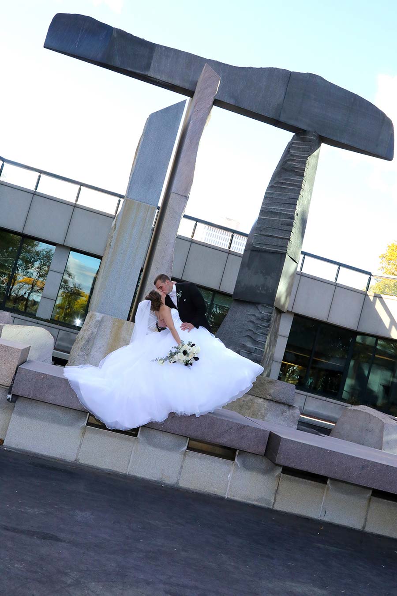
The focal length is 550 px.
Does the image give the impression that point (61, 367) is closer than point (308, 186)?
Yes

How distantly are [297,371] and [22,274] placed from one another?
12560mm

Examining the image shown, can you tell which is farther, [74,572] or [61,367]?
[61,367]

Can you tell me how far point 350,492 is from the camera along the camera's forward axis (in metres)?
6.17

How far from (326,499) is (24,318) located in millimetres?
17861

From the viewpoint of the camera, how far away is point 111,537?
3885 millimetres

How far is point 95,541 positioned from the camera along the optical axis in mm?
3717

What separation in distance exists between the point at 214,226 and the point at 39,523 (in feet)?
62.8

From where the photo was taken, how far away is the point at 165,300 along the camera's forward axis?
6797mm

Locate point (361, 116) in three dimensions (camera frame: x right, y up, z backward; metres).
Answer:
(3.58, 3.98, -12.07)

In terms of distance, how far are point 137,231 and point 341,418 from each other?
5.78m

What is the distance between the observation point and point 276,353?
23.8 m

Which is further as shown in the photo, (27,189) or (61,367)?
(27,189)

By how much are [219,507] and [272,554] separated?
117 centimetres

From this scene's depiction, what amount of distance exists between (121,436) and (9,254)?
60.7ft

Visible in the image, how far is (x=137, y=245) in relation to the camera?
9.71 meters

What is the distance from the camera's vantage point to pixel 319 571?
432 cm

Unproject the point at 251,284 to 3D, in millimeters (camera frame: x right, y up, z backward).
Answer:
(1081, 273, -11188)

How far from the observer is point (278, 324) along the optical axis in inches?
459

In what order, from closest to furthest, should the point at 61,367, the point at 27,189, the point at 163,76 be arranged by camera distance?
the point at 61,367, the point at 163,76, the point at 27,189

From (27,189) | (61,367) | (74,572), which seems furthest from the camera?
(27,189)

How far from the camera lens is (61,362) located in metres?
18.8

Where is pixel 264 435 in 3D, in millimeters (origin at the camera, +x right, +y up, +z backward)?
(731, -1519, -6062)
